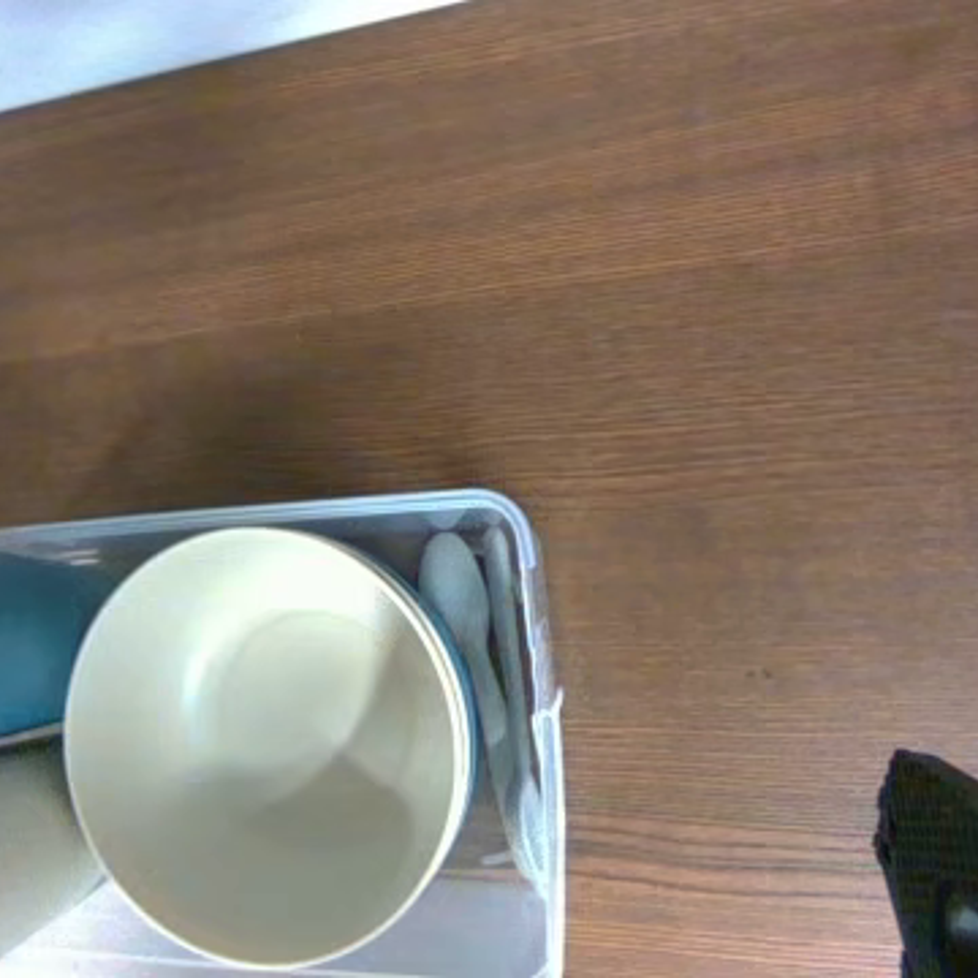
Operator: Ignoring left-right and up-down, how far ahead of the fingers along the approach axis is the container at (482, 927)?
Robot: 0.213 m
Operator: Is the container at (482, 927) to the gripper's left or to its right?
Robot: right
